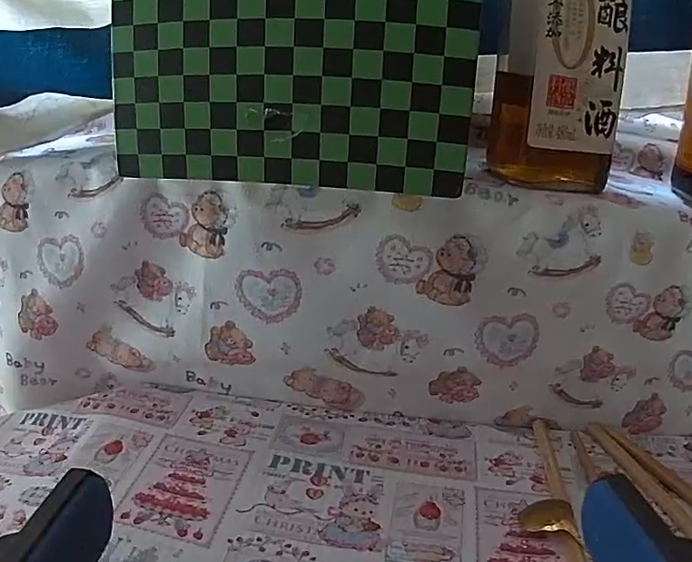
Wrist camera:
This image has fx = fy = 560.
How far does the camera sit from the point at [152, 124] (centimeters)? roughly 25.6 centimeters
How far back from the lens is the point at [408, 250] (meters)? roughly 0.287 meters
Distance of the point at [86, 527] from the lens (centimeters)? roughly 9.0 centimeters
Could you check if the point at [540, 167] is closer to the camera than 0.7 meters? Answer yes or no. yes
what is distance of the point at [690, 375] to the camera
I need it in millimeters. roughly 304 millimeters
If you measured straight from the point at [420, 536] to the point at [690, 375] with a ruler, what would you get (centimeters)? roughly 20.4 centimeters
